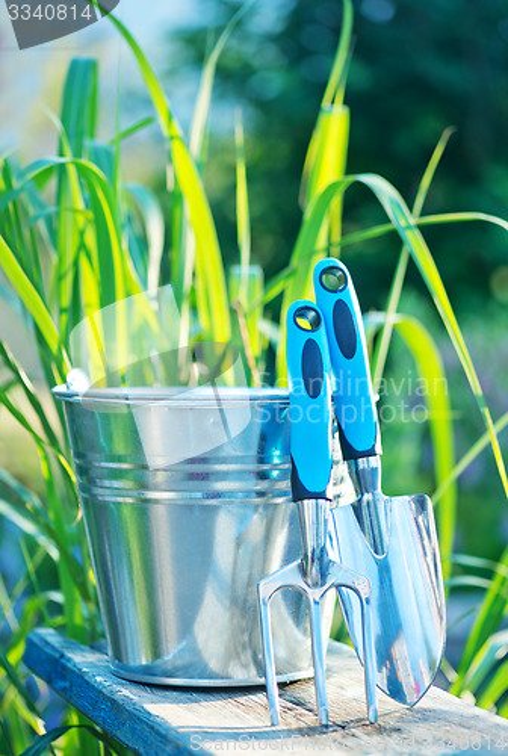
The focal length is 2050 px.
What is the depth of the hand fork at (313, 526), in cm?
136.5
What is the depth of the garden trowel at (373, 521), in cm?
140.0
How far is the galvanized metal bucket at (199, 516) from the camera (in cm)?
141.0
